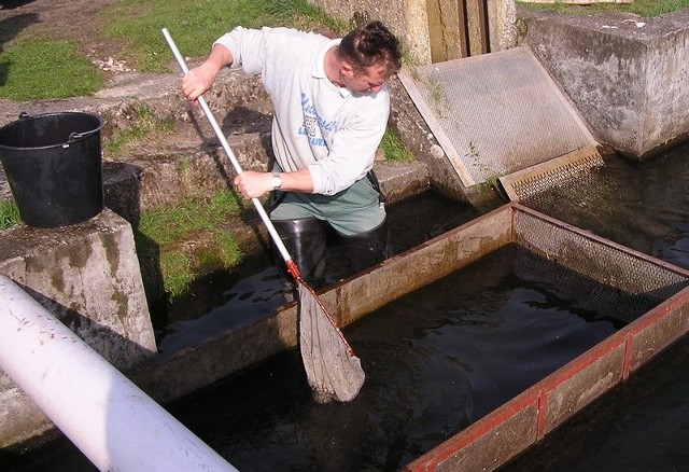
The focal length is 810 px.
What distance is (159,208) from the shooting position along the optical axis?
6719 mm

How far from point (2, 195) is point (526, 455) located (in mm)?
3688

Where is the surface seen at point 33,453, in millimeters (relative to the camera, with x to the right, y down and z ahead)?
(-1774, 1239, 4648)

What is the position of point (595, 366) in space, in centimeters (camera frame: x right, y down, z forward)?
(146, 76, 473)

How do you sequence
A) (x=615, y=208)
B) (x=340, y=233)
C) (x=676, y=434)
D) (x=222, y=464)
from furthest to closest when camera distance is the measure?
(x=615, y=208) → (x=340, y=233) → (x=676, y=434) → (x=222, y=464)

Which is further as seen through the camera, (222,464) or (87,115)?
(87,115)

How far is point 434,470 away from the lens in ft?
12.8

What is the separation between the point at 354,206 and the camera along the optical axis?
5.36m

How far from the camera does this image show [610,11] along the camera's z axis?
29.1 feet

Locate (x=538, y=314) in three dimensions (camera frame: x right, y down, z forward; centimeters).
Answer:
(141, 57, 591)

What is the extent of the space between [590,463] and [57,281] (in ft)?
10.2

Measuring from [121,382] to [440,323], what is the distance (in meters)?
2.97

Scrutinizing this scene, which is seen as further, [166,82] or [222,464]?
[166,82]

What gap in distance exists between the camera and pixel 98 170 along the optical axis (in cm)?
458

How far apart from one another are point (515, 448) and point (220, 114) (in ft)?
15.1

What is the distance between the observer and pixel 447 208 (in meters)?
7.58

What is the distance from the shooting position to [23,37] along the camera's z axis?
9141 millimetres

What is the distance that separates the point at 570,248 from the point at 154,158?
137 inches

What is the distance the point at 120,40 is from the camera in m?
8.88

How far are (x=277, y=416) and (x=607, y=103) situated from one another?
526 centimetres

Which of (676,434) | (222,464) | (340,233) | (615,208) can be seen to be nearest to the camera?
(222,464)

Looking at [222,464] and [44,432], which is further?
[44,432]

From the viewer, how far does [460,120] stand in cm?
785
